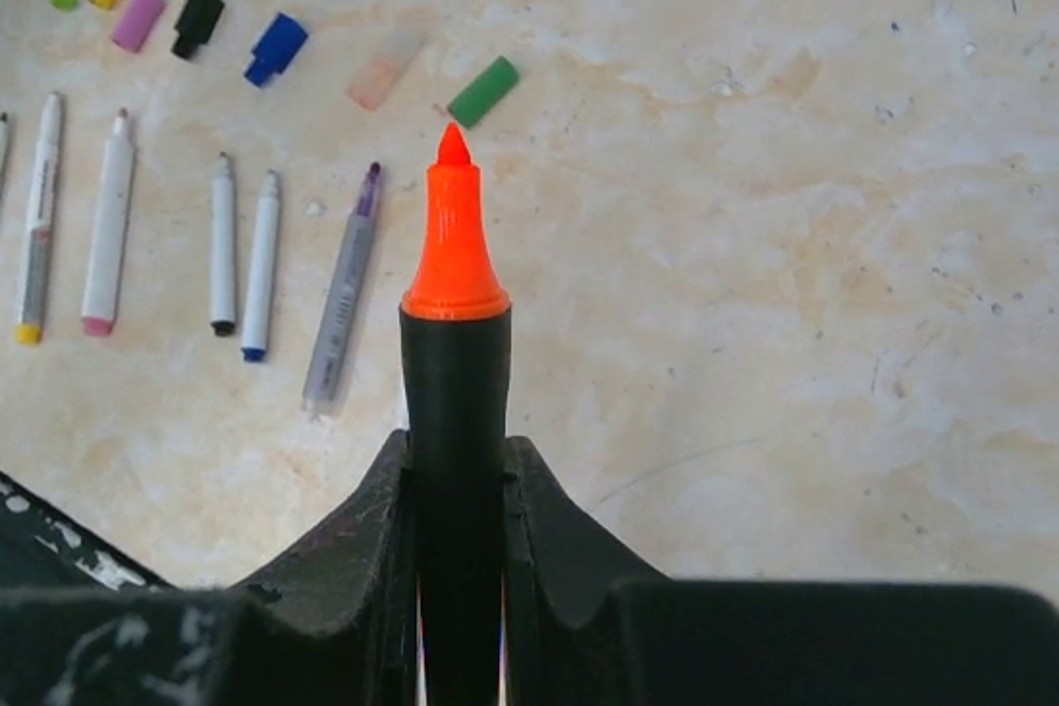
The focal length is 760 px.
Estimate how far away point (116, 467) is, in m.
0.32
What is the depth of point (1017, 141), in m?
0.25
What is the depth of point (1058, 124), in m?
0.25
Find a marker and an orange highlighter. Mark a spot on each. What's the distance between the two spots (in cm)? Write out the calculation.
Marker: pixel (321, 392), depth ≈ 29.4 cm
Orange highlighter: pixel (454, 309), depth ≈ 10.5 cm
Offset in the image plane ≈ 6.5 cm
Depth offset = 29.4 - 10.5 = 18.9 cm
Distance = √(offset in the image plane² + depth offset²) = √(6.5² + 18.9²) = 20.0 cm
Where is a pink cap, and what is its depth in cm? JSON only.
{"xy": [145, 6], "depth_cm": 36.8}
